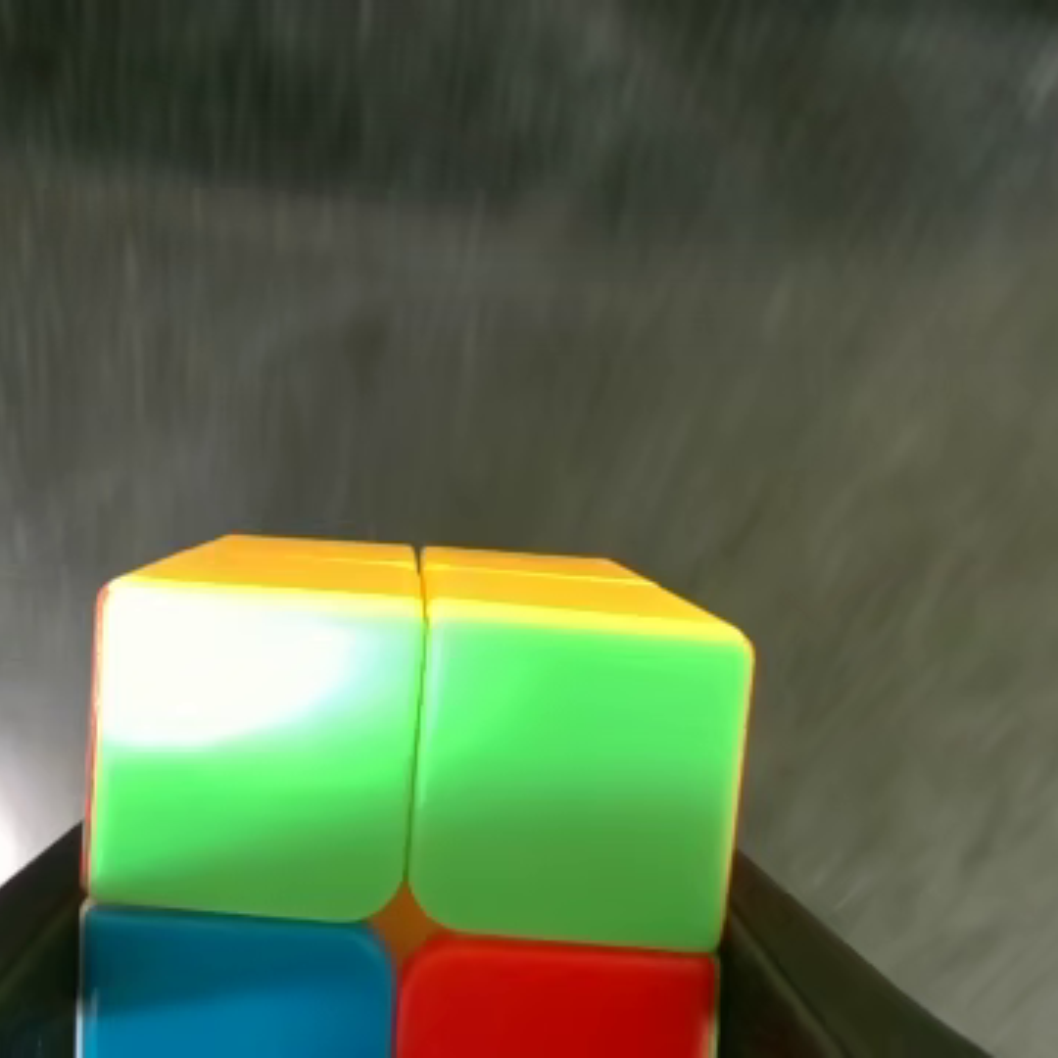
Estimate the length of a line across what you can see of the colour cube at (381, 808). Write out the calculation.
True span ≈ 5.1 cm
Endpoints: (90, 792), (732, 828)
Apparent span = √((732 - 90)² + (828 - 792)²) = 643 px
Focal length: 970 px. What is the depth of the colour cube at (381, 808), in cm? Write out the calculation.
Distance from the camera = focal length · true span / apparent span = 970 · 5.1 / 643 = 7.7 cm
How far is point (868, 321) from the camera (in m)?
0.253
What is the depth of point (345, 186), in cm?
23.2
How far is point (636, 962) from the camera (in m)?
0.075
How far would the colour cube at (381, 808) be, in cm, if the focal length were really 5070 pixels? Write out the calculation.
Distance from the camera = focal length · true span / apparent span = 5070 · 5.1 / 643 = 40.2 cm
